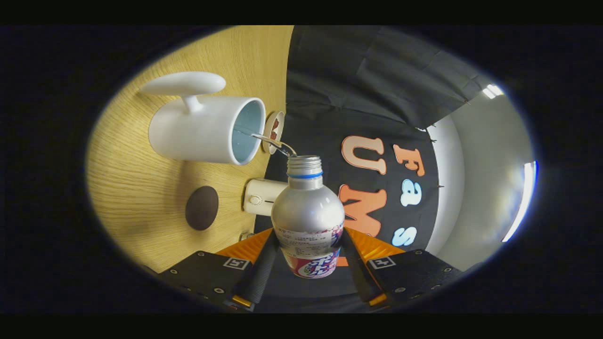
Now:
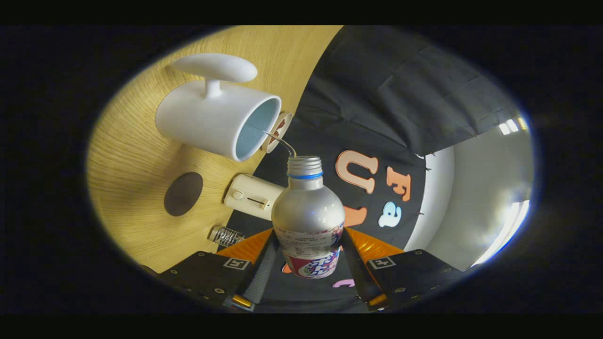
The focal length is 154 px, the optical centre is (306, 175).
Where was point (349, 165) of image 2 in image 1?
[355, 149]
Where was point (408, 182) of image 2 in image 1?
[418, 157]
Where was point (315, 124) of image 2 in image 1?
[310, 117]
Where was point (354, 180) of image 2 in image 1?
[364, 164]
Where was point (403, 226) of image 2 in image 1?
[426, 202]
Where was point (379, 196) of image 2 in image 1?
[394, 175]
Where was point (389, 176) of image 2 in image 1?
[398, 154]
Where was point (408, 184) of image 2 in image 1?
[419, 158]
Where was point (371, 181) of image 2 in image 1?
[381, 161]
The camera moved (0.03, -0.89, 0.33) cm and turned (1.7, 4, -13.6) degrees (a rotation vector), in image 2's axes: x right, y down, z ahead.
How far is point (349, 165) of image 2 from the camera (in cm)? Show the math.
Same point in image 1: (355, 149)
Lens distortion: small
Without the rotation = (355, 149) rotated by (-1.7, -4, 13.6) degrees = (347, 165)
Disparity in x = 347 - 349 = -2 px, too small to triangulate
Depth ≈ 71.0 cm
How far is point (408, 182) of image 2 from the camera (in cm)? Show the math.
Same point in image 1: (418, 157)
Lens distortion: too large to triangulate
Depth ≈ 76.3 cm
